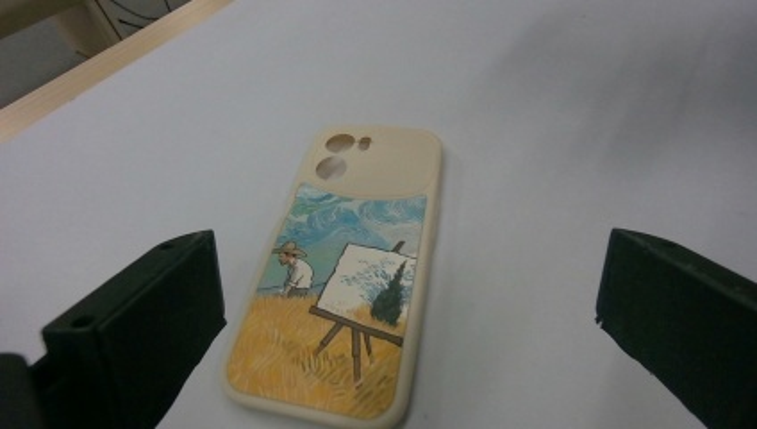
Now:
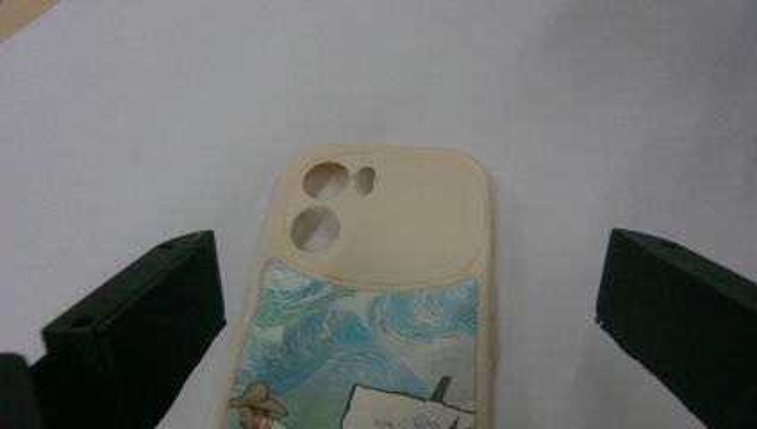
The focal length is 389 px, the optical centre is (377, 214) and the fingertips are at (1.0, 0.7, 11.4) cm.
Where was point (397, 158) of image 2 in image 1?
[385, 132]
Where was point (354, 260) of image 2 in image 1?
[354, 183]
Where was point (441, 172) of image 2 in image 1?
[413, 140]
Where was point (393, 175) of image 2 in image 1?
[382, 141]
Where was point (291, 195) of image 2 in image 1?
[317, 151]
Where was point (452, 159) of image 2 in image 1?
[420, 134]
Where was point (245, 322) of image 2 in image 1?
[285, 213]
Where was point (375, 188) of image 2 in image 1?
[371, 147]
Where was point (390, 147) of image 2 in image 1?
[381, 127]
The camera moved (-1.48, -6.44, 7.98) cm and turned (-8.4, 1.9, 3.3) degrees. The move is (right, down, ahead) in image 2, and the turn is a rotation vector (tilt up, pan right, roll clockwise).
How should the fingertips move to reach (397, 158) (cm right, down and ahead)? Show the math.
In image 1: (385, 132)
Lens distortion: small
Corrected for the turn = (385, 132) rotated by (8.4, -1.9, -3.3) degrees = (366, 70)
Shift in y = 70 - 158 = -88 px
Pixels from centre = 70 - 214 = -144 px
Depth = (focal length * move down - pixels from centre * move ahead) / shift = (389 * (-6.44) - (-144) * 7.98) / (-88) = (-2505.16 - (-1149.12)) / (-88) = -1356.04 / (-88) = 15.4 cm
Right of the camera = (x - centre x) * depth / focal length = (397 - 377) * 15.4 / 389 = 0.8 cm
Down from the camera = (y - centre y) * depth / focal length = (158 - 214) * 15.4 / 389 = -2.2 cm
Offset = (right, down, depth) - fingertips = (0.8, -2.2, 15.4) - (1.0, 0.7, 11.4) = (-0.2, -2.9, 4.0) cm
Between the fingers? no
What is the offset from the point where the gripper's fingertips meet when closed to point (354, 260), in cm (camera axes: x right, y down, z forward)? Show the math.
In image 1: (354, 183)
Lens distortion: small
Corrected for the turn = (354, 183) rotated by (8.4, -1.9, -3.3) degrees = (337, 126)
Shift in y = 126 - 260 = -134 px
Pixels from centre = 126 - 214 = -88 px
Depth = (focal length * move down - pixels from centre * move ahead) / shift = (389 * (-6.44) - (-88) * 7.98) / (-134) = (-2505.16 - (-702.24)) / (-134) = -1802.92 / (-134) = 13.5 cm
Right of the camera = (x - centre x) * depth / focal length = (354 - 377) * 13.5 / 389 = -0.8 cm
Down from the camera = (y - centre y) * depth / focal length = (260 - 214) * 13.5 / 389 = 1.6 cm
Offset = (right, down, depth) - fingertips = (-0.8, 1.6, 13.5) - (1.0, 0.7, 11.4) = (-1.8, 0.9, 2.1) cm
Between the fingers? no
